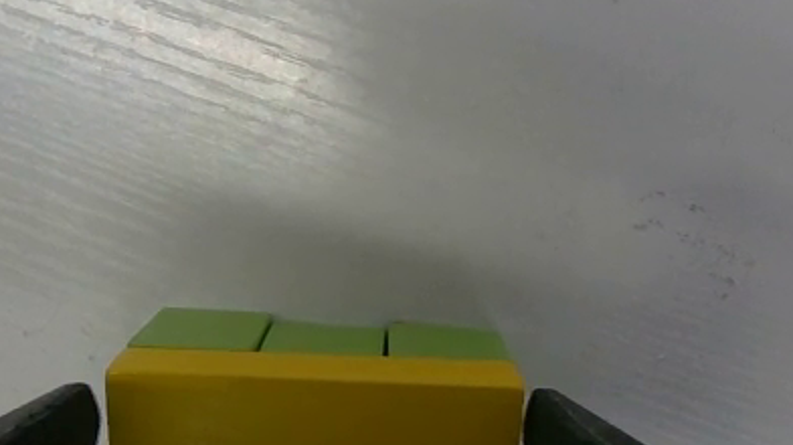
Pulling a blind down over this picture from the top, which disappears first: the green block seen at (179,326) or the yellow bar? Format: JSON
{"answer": "the green block"}
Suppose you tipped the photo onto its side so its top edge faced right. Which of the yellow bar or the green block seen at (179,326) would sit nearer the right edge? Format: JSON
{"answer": "the green block"}
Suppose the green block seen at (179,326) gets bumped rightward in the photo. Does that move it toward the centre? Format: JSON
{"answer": "yes"}
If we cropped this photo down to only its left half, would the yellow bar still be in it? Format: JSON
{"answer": "yes"}
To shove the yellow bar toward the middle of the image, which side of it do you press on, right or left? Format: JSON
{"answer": "left"}
